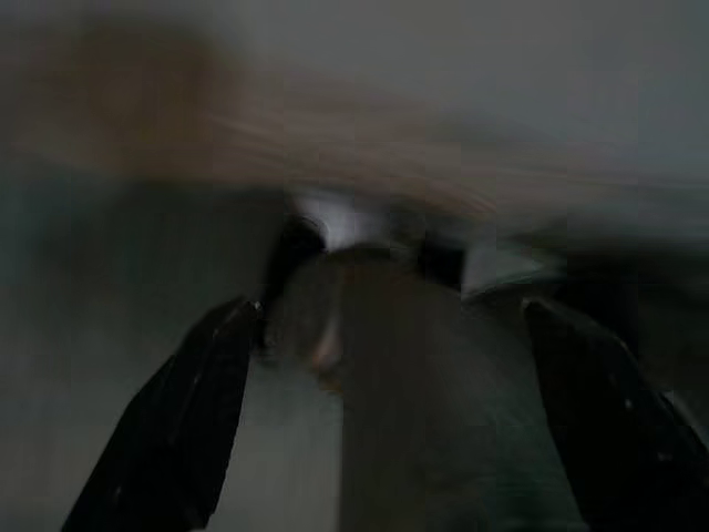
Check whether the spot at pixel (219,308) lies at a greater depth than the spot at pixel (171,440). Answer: Yes
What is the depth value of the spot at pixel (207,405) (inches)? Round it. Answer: 3
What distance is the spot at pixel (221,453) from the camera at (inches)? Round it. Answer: 3
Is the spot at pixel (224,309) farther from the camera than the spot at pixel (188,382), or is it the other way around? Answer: spot at pixel (224,309)
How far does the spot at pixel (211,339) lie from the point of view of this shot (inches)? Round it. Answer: 3
